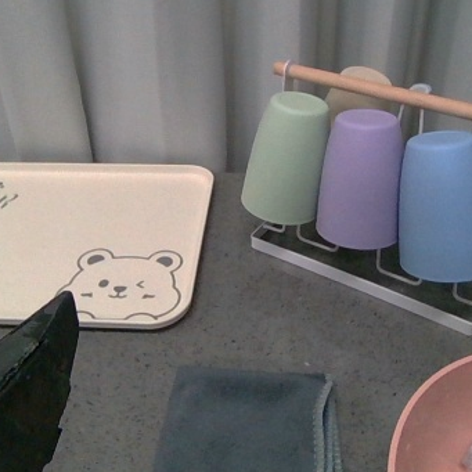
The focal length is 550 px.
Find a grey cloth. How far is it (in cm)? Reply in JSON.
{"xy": [248, 438], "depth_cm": 37.7}
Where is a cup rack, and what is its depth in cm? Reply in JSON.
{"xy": [454, 306], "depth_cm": 48.7}
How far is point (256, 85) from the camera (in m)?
0.666
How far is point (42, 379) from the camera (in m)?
0.085
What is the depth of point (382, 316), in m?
0.489
